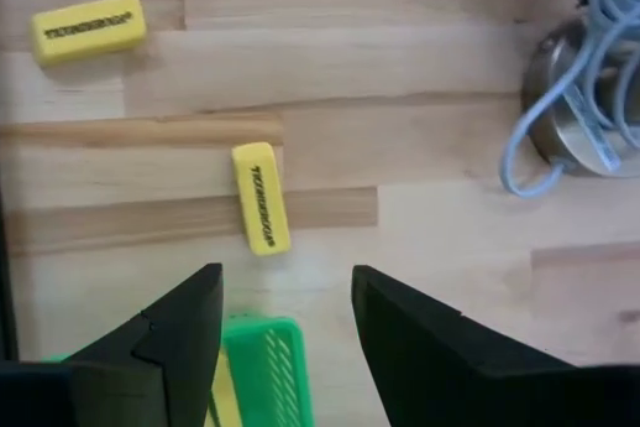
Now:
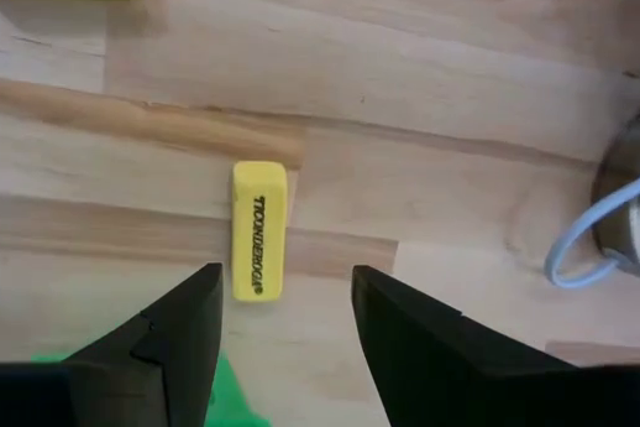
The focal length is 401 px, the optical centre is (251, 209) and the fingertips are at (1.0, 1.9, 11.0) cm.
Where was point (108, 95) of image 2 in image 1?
[129, 118]
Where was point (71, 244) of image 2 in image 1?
[118, 238]
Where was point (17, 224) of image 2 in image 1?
[77, 230]
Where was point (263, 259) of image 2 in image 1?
[269, 216]
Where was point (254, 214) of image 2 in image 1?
[254, 181]
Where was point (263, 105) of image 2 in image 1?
[245, 102]
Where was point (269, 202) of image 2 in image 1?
[264, 170]
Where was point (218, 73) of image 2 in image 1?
[207, 85]
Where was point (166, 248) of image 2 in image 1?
[191, 227]
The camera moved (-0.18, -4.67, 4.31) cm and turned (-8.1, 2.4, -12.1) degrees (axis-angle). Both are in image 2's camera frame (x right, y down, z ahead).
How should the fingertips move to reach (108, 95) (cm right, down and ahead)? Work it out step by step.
In image 1: (129, 118)
Lens distortion: small
Corrected for the turn = (129, 118) rotated by (8.1, -2.4, 12.1) degrees = (134, 27)
Disparity in y = 27 - 95 = -68 px
Pixels from centre = 27 - 209 = -182 px
Depth = (focal length · move down - pixels from centre · move ahead) / disparity = (401 · (-4.67) - (-182) · 4.31) / (-68) = (-1872.67 - (-784.42)) / (-68) = -1088.25 / (-68) = 16.0 cm
Right of the camera = (x - centre x) · depth / focal length = (108 - 251) · 16.0 / 401 = -5.7 cm
Down from the camera = (y - centre y) · depth / focal length = (95 - 209) · 16.0 / 401 = -4.5 cm
From the fingertips = (right, down, depth) - fingertips = (-5.7, -4.5, 16.0) - (1.0, 1.9, 11.0) = (-6.7, -6.4, 5.0) cm
Is that point where the fingertips would close? no
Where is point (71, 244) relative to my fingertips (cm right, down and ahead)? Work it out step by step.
In image 1: (118, 238)
Lens distortion: small
Corrected for the turn = (118, 238) rotated by (8.1, -2.4, 12.1) degrees = (101, 151)
Disparity in y = 151 - 244 = -93 px
Pixels from centre = 151 - 209 = -58 px
Depth = (focal length · move down - pixels from centre · move ahead) / disparity = (401 · (-4.67) - (-58) · 4.31) / (-93) = (-1872.67 - (-249.98)) / (-93) = -1622.69 / (-93) = 17.4 cm
Right of the camera = (x - centre x) · depth / focal length = (71 - 251) · 17.4 / 401 = -7.8 cm
Down from the camera = (y - centre y) · depth / focal length = (244 - 209) · 17.4 / 401 = 1.5 cm
From the fingertips = (right, down, depth) - fingertips = (-7.8, 1.5, 17.4) - (1.0, 1.9, 11.0) = (-8.8, -0.4, 6.4) cm
Is that point where the fingertips would close? no
